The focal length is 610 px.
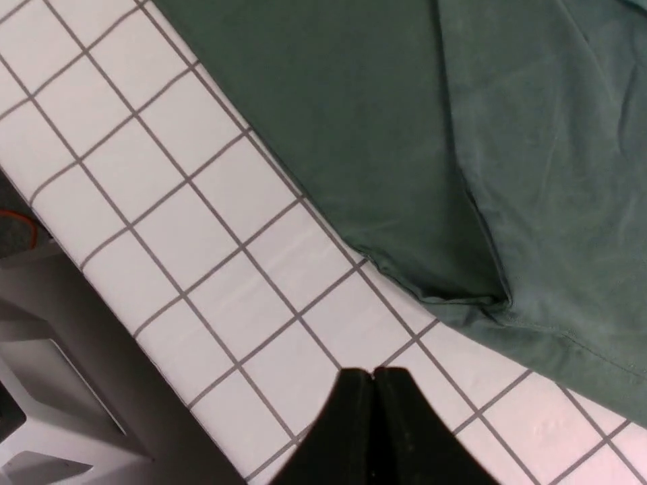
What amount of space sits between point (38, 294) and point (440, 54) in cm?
46.6

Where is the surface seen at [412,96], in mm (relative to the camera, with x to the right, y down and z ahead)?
(47, -77, 324)

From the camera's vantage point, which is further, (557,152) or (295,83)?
(295,83)

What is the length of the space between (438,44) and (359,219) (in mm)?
103

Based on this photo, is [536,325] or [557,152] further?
[557,152]

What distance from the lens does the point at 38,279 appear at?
2.055 feet

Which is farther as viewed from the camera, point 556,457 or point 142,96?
point 142,96

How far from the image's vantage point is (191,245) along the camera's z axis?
331mm

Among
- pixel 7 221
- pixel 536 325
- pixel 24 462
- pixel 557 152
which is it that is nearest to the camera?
pixel 536 325

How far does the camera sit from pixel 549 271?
297 millimetres

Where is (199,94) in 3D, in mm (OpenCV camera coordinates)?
(-67, -81, 341)

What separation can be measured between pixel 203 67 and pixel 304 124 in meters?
0.066

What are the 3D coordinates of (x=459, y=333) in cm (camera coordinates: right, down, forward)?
(6.9, 4.7, 30.8)

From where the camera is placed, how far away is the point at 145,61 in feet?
1.137

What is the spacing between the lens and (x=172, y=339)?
0.326 meters

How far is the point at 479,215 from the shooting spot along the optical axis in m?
0.299

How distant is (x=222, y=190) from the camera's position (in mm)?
333

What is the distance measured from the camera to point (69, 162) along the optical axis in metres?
0.345

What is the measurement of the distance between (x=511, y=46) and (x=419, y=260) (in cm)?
12.3

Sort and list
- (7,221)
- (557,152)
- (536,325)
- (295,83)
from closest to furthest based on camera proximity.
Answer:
(536,325) → (557,152) → (295,83) → (7,221)

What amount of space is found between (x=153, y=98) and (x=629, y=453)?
0.308 meters

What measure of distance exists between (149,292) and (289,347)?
0.265 ft

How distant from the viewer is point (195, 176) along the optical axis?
0.335 meters
